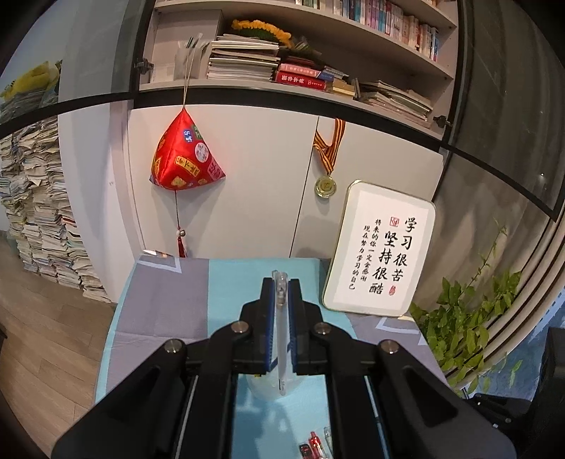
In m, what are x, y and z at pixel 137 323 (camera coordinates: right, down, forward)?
(-0.246, 0.157, 0.279)

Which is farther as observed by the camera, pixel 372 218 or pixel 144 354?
pixel 372 218

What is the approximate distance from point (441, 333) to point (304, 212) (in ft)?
1.913

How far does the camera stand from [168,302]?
0.334 metres

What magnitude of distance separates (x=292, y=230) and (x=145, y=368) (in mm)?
657

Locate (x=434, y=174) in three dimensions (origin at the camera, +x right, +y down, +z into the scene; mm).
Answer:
(565, -212, 653)

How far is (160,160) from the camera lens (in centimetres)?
38.0

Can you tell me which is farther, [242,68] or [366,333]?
[242,68]

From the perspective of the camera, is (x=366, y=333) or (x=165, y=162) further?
(x=165, y=162)

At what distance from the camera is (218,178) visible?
0.534m

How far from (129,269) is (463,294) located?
1.129 metres

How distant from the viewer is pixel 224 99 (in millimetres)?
461

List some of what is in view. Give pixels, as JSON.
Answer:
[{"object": "white pen", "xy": [283, 339]}]

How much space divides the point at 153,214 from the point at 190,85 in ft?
1.298

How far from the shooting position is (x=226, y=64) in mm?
438

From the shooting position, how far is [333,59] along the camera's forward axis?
602mm

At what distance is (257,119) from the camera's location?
490 mm

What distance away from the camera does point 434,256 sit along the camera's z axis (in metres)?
0.769
